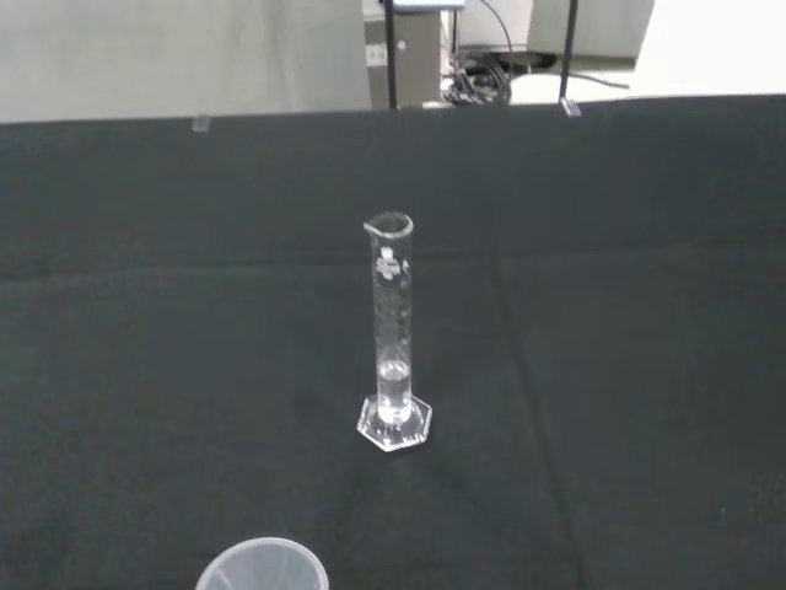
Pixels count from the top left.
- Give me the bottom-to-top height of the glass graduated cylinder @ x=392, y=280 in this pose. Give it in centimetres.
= 16.8
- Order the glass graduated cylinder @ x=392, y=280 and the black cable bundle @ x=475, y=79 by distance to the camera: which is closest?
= glass graduated cylinder
